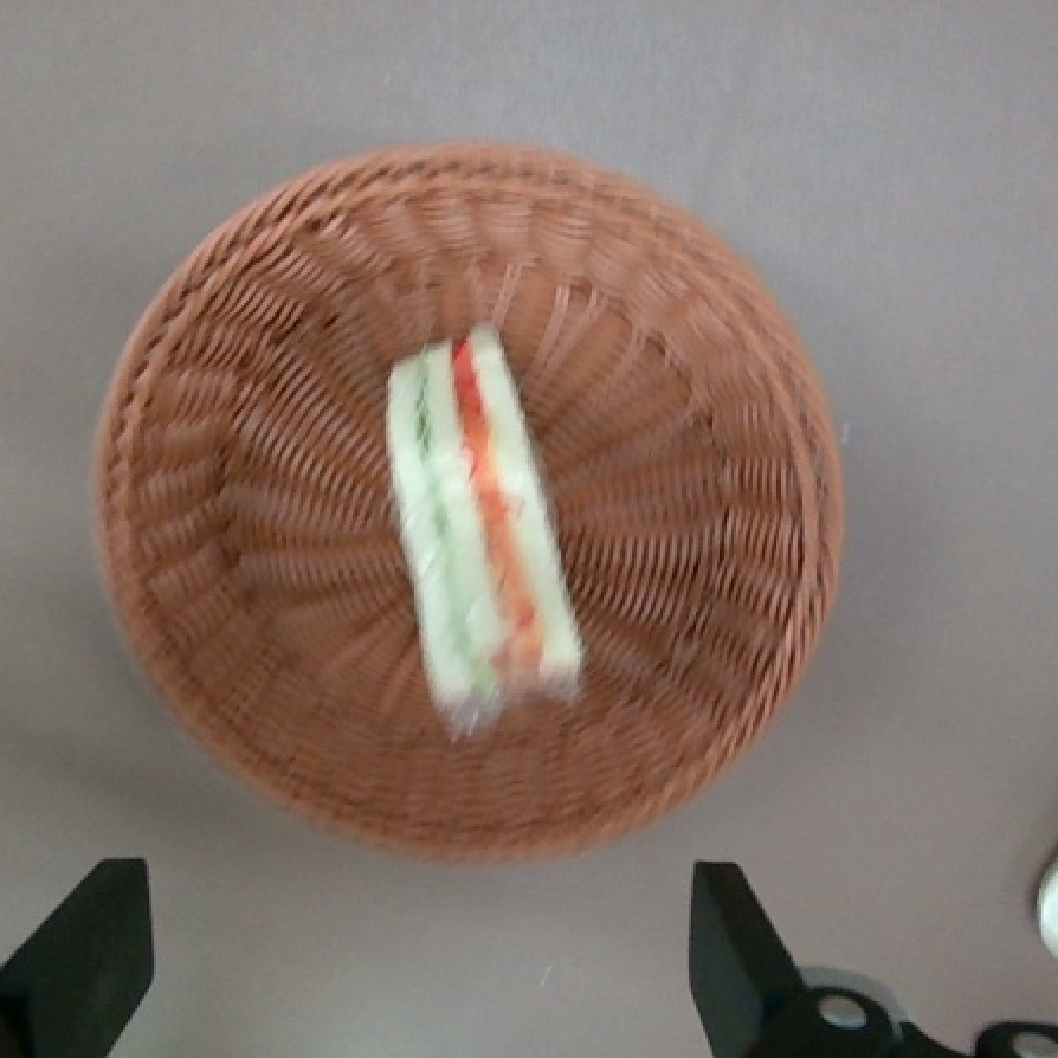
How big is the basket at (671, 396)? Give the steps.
Actual span ~ 28.6 cm
Edge pixels: (98, 501), (839, 501)
Apparent span = 839 - 98 = 741 px
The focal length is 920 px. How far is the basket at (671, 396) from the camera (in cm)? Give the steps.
Depth = focal length * actual span / apparent span = 920 * 28.6 / 741 = 35.5 cm
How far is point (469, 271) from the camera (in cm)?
36.0
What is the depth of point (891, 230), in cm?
35.5
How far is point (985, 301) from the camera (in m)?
0.362
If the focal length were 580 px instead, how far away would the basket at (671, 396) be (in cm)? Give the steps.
Depth = focal length * actual span / apparent span = 580 * 28.6 / 741 = 22.4 cm
